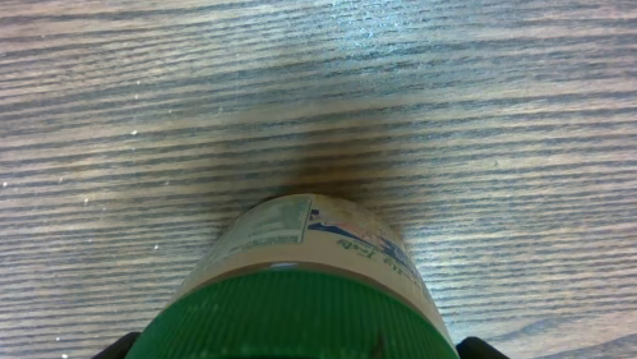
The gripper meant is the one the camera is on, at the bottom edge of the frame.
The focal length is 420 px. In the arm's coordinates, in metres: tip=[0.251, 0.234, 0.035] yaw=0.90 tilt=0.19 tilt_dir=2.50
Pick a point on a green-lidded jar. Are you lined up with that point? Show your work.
Green-lidded jar: at (295, 346)
Where the gripper would land: (316, 279)
Error right in the image ≈ -0.002 m
Error up in the image ≈ 0.025 m (measured parallel to the ground, though from here the point appears below the landing spot)
Image right, in the arm's axes = (cos(yaw), sin(yaw)) = (cos(0.90), sin(0.90)) = (0.622, 0.783)
Image up, in the arm's axes = (-sin(yaw), cos(yaw)) = (-0.783, 0.622)
Move = error right × image right + error up × image up = -0.002 × (0.622, 0.783) + 0.025 × (-0.783, 0.622) = (-0.021, 0.014) m
Target = tip + move = (0.251, 0.234) + (-0.021, 0.014) = (0.230, 0.248) m
Distance to move = √((-0.021)² + 0.014²) = 0.025 m
Lined up (within 0.02 m)? 0.025 ≥ 0.02, so no
